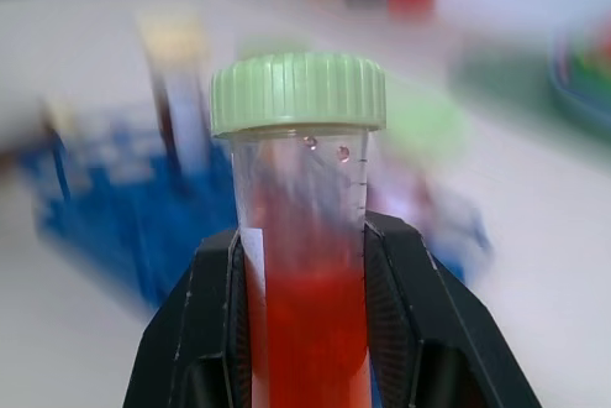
the pale green cap at pixel column 290, row 88 span across: 1.1 centimetres
the pale green cap at pixel column 290, row 88 camera distance: 7.9 centimetres
real length of the pale green cap at pixel column 290, row 88: 3.1 centimetres
